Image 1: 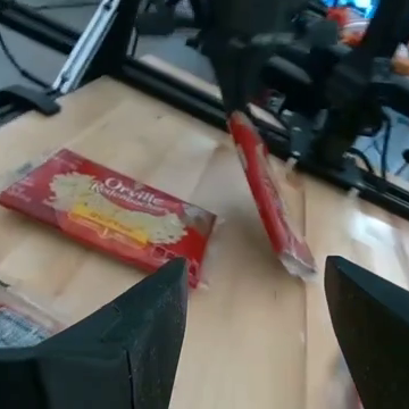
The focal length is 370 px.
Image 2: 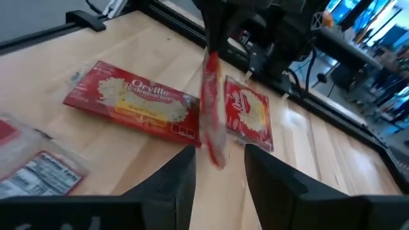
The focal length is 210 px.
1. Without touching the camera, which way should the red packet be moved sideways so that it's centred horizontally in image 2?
right
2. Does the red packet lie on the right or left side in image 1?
left
